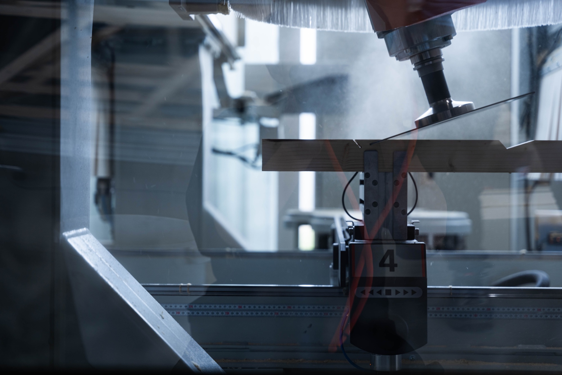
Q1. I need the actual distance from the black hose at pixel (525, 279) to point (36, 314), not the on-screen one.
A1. 151.8cm.

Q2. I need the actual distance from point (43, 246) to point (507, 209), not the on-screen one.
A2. 188.1cm.

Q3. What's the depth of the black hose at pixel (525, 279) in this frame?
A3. 138.3cm.

